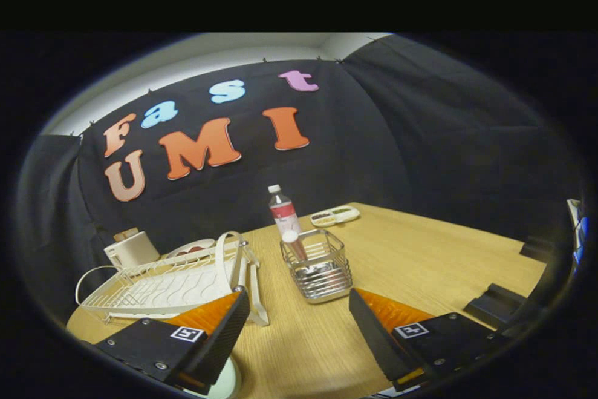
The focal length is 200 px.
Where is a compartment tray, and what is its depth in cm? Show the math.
Pixel: (335, 215)
Opposite edges: (311, 222), (358, 210)
Size in the image = sqrt((358 - 311)^2 + (222 - 210)^2) = 49 px
Actual size ≈ 15.8 cm
Depth = focal length * actual size / size in the image = 200 * 15.8 / 49 = 64.5 cm
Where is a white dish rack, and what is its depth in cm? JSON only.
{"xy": [165, 285], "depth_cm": 41.8}
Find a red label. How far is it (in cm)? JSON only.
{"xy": [283, 211], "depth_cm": 50.1}
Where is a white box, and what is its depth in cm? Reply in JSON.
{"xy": [132, 250], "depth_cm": 53.5}
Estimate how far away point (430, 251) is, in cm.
27.8
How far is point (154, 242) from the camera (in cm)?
80.0
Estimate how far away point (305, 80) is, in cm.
70.4
